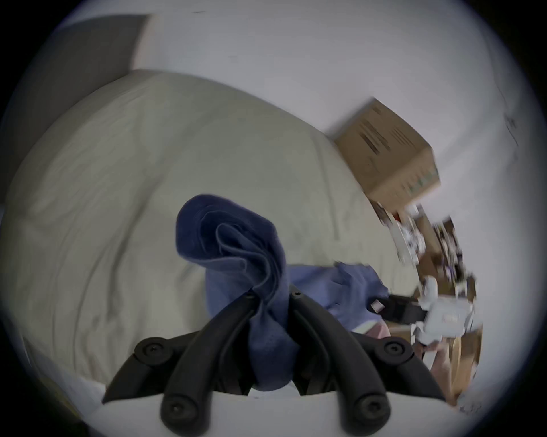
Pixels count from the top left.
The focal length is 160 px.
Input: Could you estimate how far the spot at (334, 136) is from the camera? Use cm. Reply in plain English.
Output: Maybe 110.8 cm.
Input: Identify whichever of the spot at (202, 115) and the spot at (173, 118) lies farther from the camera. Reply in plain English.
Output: The spot at (202, 115) is further away.
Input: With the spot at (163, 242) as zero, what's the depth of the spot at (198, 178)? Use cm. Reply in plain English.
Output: About 9.4 cm.
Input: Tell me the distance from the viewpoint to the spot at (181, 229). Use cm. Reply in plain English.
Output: The depth is 10.4 cm.
